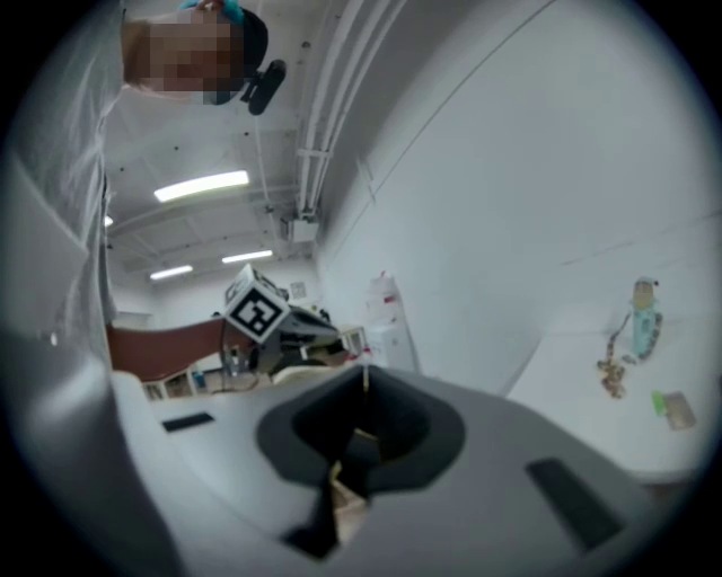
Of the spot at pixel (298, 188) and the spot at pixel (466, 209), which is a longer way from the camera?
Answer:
Looks like the spot at pixel (298, 188).
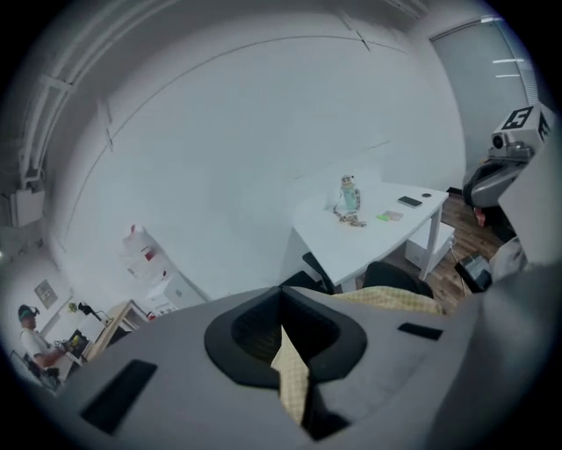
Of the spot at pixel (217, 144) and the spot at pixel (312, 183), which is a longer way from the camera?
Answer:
Looks like the spot at pixel (312, 183).
